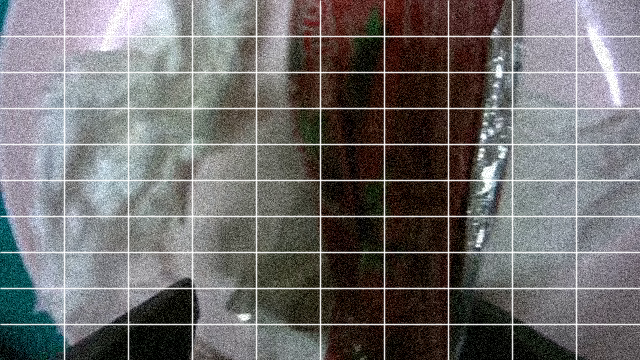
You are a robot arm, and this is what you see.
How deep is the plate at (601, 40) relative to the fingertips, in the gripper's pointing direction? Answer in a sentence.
In the gripper's forward direction, the gap from the tips to the plate at (601, 40) measures 1.6 cm.
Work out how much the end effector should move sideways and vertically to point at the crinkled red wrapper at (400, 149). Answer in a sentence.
The planar move that aligns the end effector with the crinkled red wrapper at (400, 149) is 1.7 cm right and 4.9 cm up.
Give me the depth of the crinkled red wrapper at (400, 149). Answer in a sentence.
The camera is separated from the crinkled red wrapper at (400, 149) by 6.7 cm.
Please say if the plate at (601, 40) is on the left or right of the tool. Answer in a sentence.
To line up with the plate at (601, 40), the gripper must shift right.
